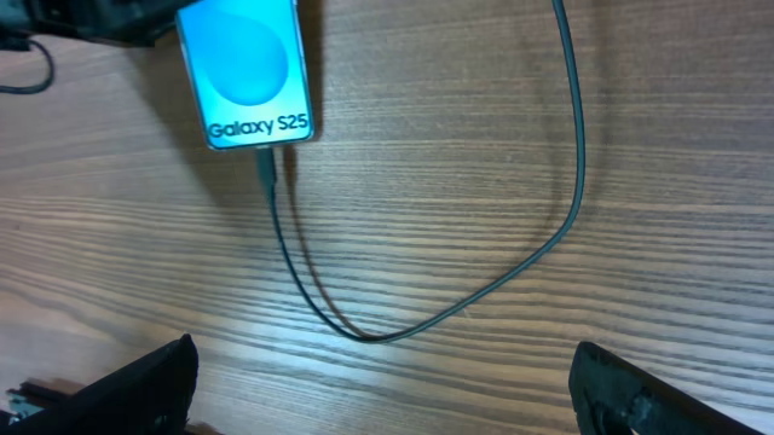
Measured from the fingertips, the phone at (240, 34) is 21.2 cm away.
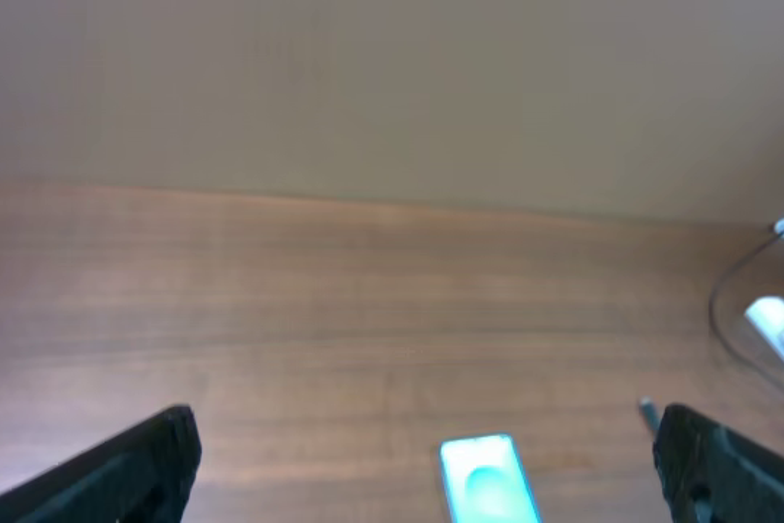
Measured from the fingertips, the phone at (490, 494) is 34.4 cm away.
